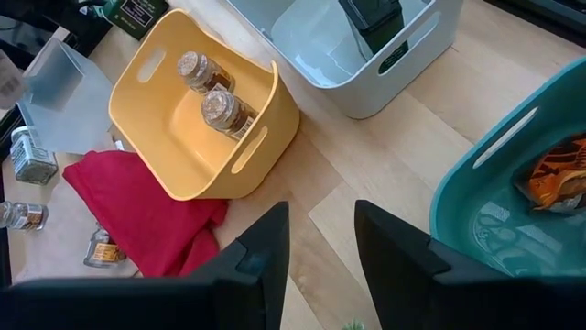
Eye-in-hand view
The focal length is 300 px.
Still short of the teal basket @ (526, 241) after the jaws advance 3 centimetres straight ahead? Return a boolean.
True
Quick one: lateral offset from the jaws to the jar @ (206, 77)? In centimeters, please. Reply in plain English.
That's 10.5 centimetres left.
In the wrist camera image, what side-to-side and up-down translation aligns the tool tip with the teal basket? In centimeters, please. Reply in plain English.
Go 14.7 centimetres right and 6.3 centimetres down.
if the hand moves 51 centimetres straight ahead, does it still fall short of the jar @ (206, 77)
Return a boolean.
False
